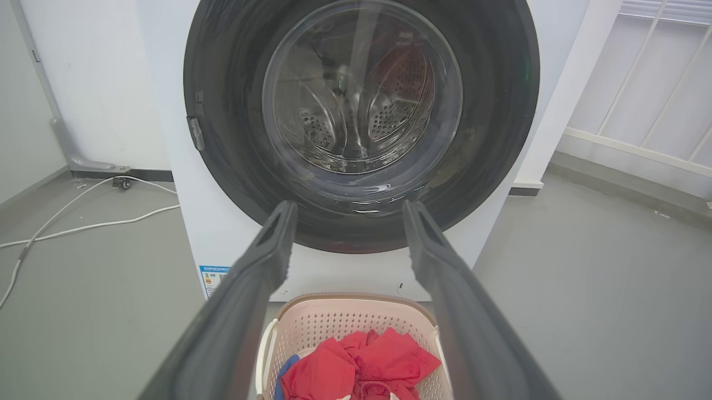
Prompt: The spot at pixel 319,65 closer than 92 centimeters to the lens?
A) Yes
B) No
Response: A

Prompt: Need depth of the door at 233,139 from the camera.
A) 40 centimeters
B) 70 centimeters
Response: A

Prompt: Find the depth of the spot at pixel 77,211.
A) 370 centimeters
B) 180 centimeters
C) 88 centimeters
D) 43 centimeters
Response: C

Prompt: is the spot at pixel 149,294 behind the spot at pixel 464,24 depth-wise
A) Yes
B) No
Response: A

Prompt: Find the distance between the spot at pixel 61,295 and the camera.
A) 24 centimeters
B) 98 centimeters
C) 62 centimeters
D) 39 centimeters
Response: C

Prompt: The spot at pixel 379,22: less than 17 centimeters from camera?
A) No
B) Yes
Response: A

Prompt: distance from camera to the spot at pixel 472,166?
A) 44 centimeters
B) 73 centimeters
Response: A

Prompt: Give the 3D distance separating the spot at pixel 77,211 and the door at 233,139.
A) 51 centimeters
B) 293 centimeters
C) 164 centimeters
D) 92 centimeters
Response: D

